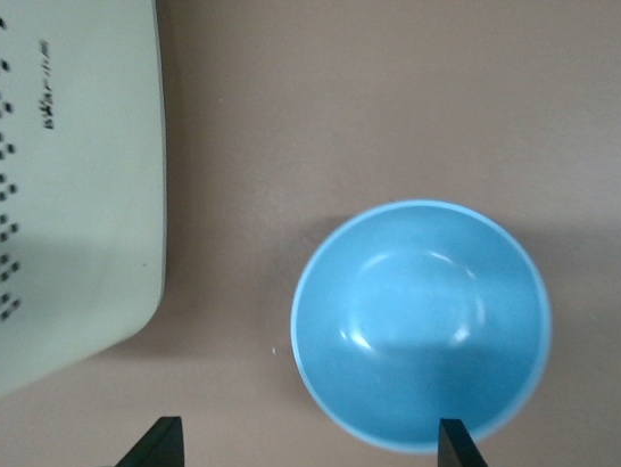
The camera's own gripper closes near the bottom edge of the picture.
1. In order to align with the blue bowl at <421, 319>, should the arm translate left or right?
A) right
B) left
A
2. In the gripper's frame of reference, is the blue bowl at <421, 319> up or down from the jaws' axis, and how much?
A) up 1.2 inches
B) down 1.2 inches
A
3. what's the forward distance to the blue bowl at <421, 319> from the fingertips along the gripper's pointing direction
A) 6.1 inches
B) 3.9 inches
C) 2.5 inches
B
